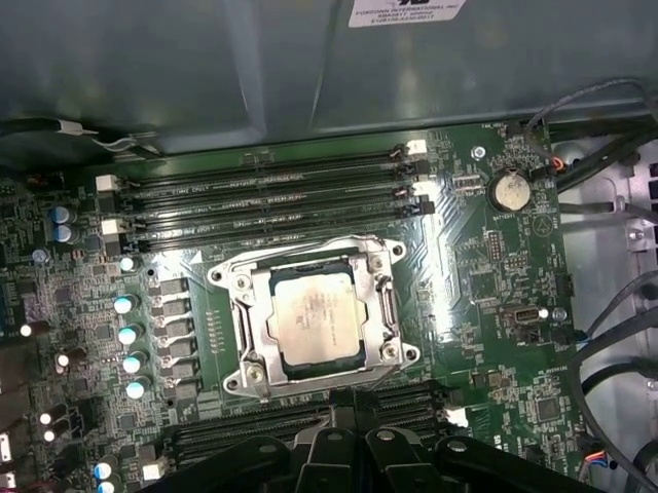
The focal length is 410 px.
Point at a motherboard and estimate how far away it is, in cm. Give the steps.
Location: (190, 300)
Edges: (278, 145), (290, 441)
Size in the image = √((290 − 278)² + (441 − 145)²) = 296 px
Physical size ≈ 15.3 cm
Depth = focal length × physical size / size in the image = 410 × 15.3 / 296 = 21.2 cm
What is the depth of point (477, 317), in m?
0.224
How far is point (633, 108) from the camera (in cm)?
23.5
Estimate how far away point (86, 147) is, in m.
0.183
